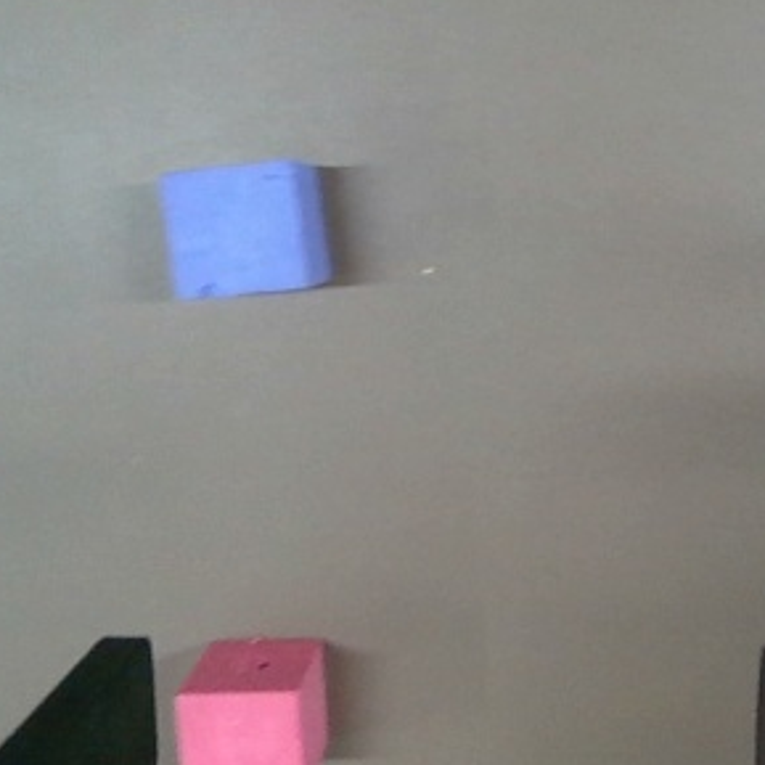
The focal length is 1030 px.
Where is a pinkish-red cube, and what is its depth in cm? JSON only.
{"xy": [250, 718], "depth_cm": 49.5}
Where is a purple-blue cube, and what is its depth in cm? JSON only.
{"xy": [239, 231], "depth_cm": 46.7}
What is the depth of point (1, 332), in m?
0.53
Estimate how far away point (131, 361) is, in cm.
53.3
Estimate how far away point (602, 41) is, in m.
0.52
